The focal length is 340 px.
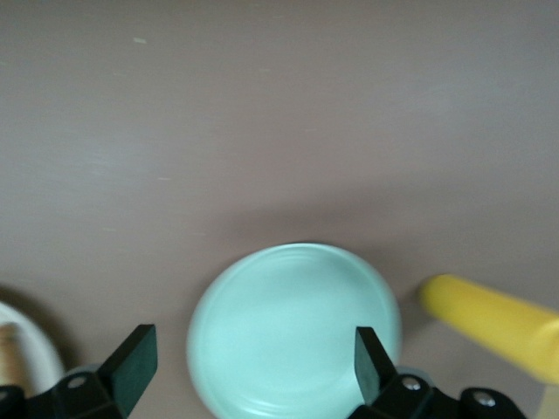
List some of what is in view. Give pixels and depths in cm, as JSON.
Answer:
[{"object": "mint-green plate", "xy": [292, 327], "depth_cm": 34.6}, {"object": "yellow squeeze bottle", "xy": [493, 324], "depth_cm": 26.6}]

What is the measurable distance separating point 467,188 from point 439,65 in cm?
13.5

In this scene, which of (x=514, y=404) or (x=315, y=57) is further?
(x=315, y=57)

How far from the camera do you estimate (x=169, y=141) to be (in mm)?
317

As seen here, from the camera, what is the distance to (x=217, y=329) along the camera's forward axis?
328mm

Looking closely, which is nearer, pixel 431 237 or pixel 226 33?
pixel 226 33

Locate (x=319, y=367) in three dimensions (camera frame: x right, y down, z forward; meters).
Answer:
(0.039, 0.164, 0.353)

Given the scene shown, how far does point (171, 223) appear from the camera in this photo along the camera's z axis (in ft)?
1.064

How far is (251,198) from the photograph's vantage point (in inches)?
13.14

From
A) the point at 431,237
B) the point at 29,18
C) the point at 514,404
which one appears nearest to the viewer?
the point at 514,404

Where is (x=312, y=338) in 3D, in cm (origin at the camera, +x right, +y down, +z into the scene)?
(3.2, 13.2, 35.0)

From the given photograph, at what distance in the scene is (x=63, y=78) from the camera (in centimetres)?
29.9

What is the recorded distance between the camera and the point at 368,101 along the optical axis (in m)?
0.342

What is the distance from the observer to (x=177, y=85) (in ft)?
1.029

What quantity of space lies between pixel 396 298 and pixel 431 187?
126 millimetres

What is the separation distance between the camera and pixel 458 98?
1.170 feet

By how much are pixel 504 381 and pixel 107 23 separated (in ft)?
1.876

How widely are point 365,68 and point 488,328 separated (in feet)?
0.858
